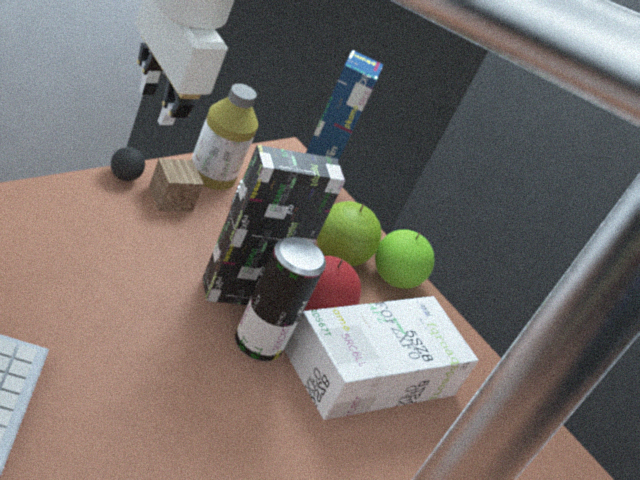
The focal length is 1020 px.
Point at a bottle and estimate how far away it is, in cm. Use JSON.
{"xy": [226, 138], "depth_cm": 119.0}
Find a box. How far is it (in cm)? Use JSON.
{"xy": [345, 106], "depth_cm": 123.1}
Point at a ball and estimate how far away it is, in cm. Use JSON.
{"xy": [127, 164], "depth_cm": 115.9}
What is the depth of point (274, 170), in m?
0.981
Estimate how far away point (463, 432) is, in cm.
67.6
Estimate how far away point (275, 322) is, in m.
1.008
